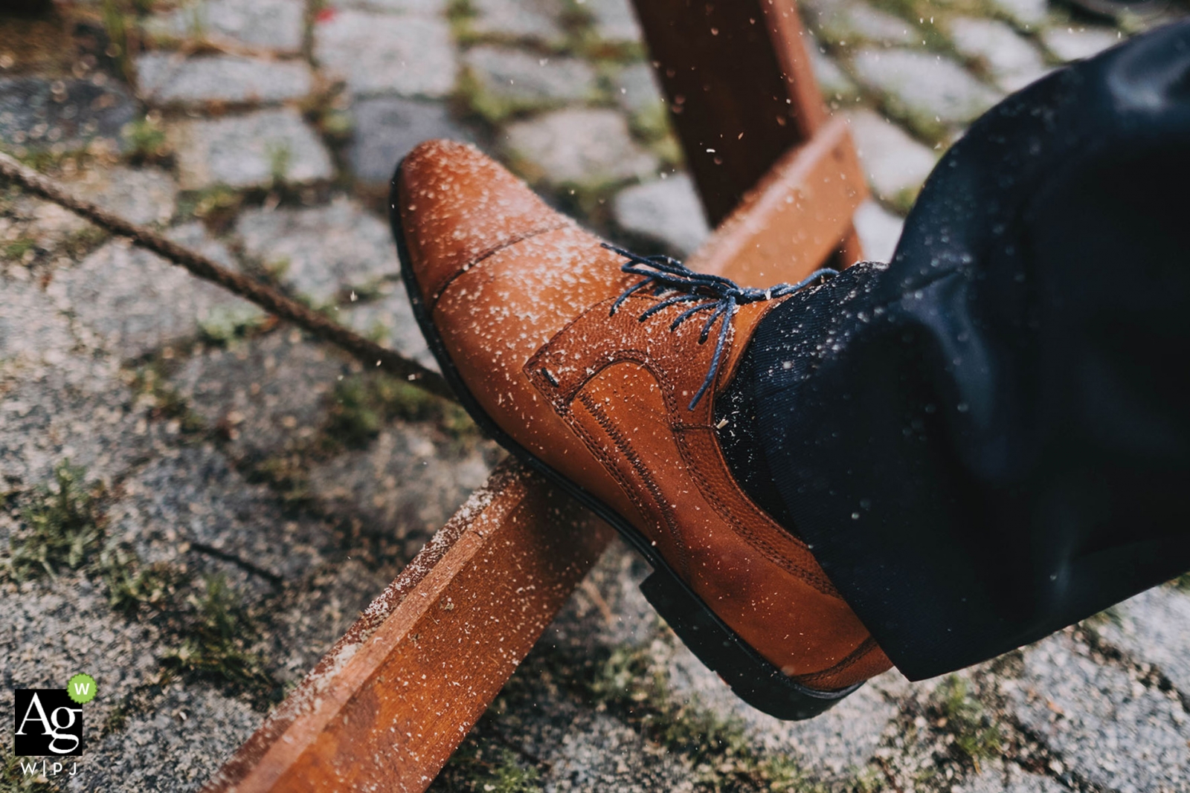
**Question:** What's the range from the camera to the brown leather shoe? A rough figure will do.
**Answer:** 383 millimeters

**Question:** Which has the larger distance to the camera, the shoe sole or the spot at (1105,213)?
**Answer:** The shoe sole

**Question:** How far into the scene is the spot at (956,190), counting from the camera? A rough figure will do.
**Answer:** 304 millimeters

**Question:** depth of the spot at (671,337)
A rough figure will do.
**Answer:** 383 millimeters

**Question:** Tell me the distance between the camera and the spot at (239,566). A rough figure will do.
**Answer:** 464 millimeters

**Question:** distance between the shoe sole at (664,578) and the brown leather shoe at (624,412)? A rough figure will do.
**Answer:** 78 millimeters

